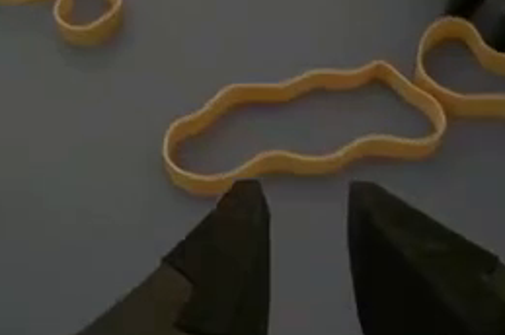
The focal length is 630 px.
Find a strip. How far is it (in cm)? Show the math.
Pixel: (371, 147)
Endpoints: (163, 150), (438, 102)
Size in pixels = √((438 - 163)² + (150 - 102)²) = 279 px
Real size ≈ 15.5 cm
Distance from the camera = focal length × real size / size in pixels = 630 × 15.5 / 279 = 35.0 cm
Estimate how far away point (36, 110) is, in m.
0.36
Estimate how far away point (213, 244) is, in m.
0.08
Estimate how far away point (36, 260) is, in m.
0.30
